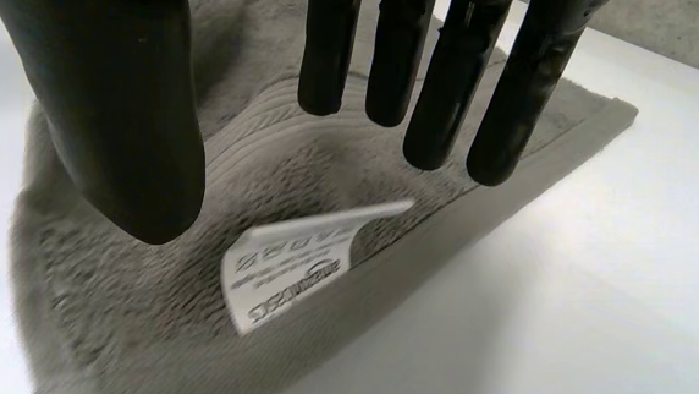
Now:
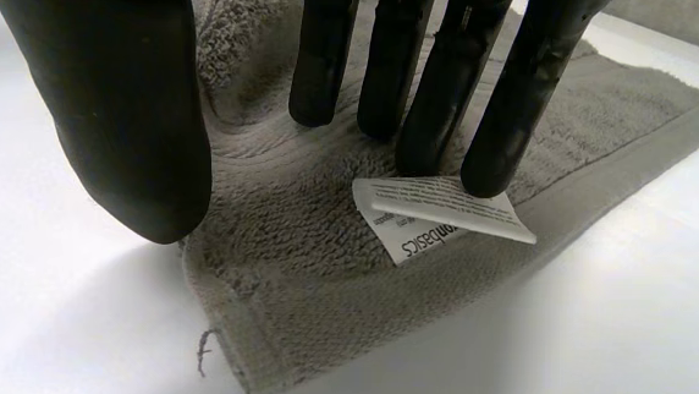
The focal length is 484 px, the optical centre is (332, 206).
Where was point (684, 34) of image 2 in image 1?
[608, 28]
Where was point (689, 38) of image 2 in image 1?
[613, 31]
